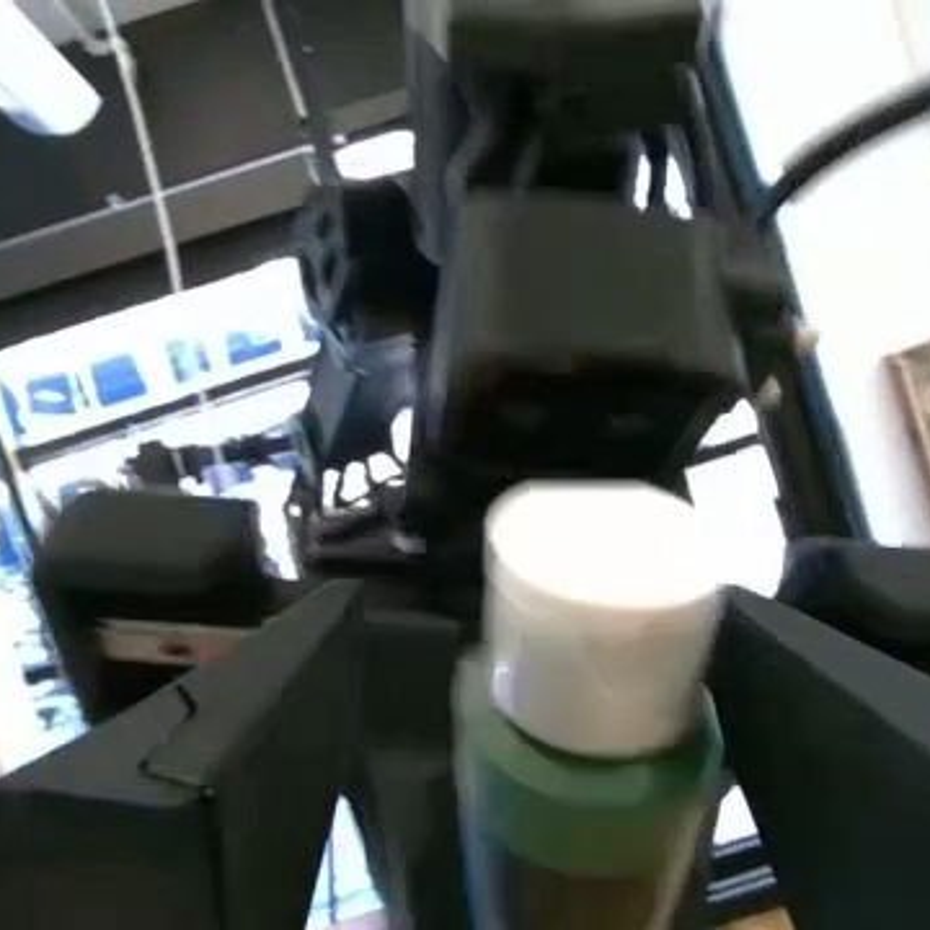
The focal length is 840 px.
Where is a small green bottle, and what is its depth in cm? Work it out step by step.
Pixel: (592, 778)
Edges: (455, 706), (711, 706)
Span in the image = 711 − 455 = 256 px
Real span ≈ 3.0 cm
Depth = focal length × real span ÷ span in the image = 840 × 3.0 ÷ 256 = 9.8 cm
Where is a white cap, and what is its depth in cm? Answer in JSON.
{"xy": [605, 685], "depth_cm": 9.0}
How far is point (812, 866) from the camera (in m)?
0.080
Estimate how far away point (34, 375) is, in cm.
326.8
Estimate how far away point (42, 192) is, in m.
3.169
